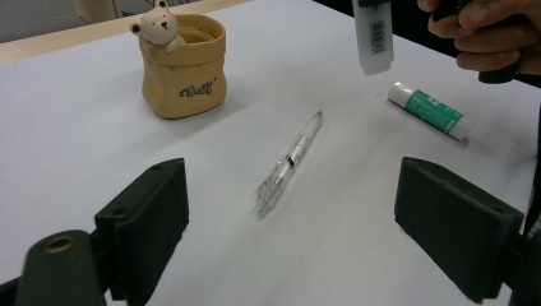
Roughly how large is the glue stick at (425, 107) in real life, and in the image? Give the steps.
True size ≈ 9.4 cm
Endpoints: (392, 89), (469, 132)
Size in the image = sqrt((469 - 392)^2 + (132 - 89)^2) = 88 px
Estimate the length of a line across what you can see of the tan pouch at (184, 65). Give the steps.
True size ≈ 7.0 cm
Endpoints: (145, 67), (223, 65)
Size in the image = sqrt((223 - 145)^2 + (67 - 65)^2) = 78 px
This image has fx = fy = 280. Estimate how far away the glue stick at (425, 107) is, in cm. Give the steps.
Depth = focal length * true size / size in the image = 280 * 9.4 / 88 = 29.9 cm
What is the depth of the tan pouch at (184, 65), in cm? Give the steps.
Depth = focal length * true size / size in the image = 280 * 7.0 / 78 = 25.1 cm
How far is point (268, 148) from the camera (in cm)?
26.6
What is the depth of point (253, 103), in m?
0.312
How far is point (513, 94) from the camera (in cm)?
39.7
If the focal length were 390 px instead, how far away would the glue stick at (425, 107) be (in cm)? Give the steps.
Depth = focal length * true size / size in the image = 390 * 9.4 / 88 = 41.7 cm
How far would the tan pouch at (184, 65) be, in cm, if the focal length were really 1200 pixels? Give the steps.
Depth = focal length * true size / size in the image = 1200 * 7.0 / 78 = 107.7 cm
